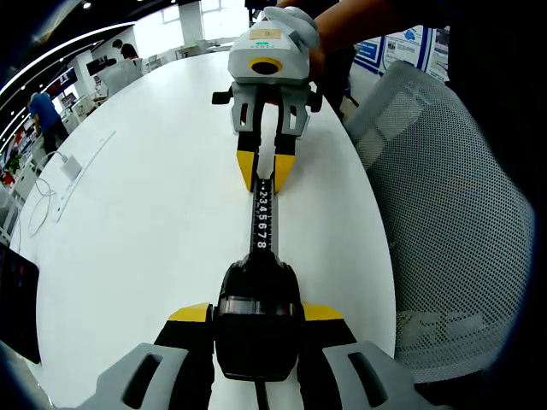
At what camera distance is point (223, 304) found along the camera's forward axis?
0.265ft

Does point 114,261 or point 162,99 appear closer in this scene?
point 114,261

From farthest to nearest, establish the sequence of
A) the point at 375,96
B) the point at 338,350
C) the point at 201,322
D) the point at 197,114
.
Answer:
the point at 197,114, the point at 375,96, the point at 201,322, the point at 338,350

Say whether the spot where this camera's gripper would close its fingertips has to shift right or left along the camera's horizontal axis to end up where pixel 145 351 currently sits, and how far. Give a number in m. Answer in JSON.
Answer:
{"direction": "left", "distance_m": 0.053}

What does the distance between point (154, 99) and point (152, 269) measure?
23.21 inches

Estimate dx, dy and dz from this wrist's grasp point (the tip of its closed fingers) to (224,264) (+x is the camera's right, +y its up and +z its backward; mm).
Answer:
(-43, 11, -57)

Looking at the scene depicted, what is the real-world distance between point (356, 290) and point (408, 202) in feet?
0.48

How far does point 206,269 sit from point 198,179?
12.3 centimetres

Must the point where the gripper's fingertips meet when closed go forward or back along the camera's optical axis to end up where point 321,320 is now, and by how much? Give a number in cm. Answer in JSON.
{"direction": "back", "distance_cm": 3.9}

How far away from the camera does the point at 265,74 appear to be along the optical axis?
13.1 cm

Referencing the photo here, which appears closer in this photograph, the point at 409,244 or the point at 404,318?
the point at 404,318

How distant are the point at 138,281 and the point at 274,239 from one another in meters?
0.16

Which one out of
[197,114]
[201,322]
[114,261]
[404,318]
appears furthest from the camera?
[197,114]

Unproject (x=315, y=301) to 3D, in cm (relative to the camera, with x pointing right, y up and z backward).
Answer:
(4.9, -8.0, -15.4)

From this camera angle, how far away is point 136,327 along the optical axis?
12.9 centimetres

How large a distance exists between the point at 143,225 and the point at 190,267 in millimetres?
90

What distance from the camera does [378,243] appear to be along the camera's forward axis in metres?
0.18

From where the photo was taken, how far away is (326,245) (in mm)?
183

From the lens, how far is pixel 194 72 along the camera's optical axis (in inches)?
23.99

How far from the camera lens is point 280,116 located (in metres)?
0.18

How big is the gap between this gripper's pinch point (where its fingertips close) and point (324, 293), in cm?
7.0

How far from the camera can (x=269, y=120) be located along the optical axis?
0.31 metres

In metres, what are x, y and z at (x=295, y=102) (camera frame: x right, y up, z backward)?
(0.034, 0.122, -0.166)

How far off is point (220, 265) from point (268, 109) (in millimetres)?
322

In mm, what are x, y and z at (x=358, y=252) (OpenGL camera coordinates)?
(104, -40, -178)

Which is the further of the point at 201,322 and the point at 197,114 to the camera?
the point at 197,114

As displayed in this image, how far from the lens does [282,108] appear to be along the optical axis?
172 mm
